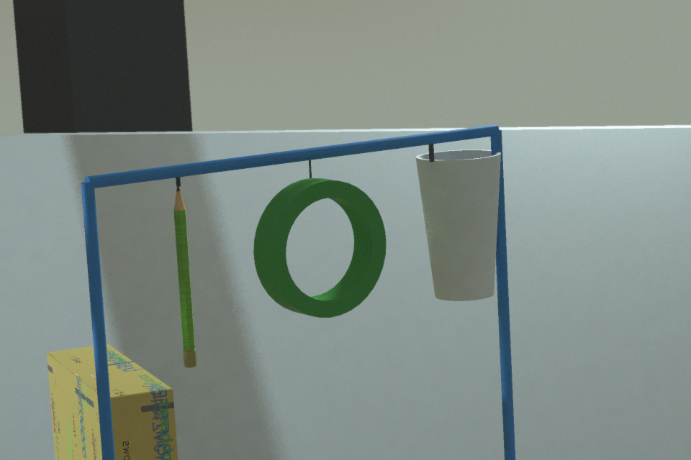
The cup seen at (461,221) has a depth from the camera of 1.48 m.
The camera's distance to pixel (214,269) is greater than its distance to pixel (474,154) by 0.57 m.
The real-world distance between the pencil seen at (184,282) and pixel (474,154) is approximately 0.29 m.
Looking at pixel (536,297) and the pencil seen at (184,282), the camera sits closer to the pencil seen at (184,282).
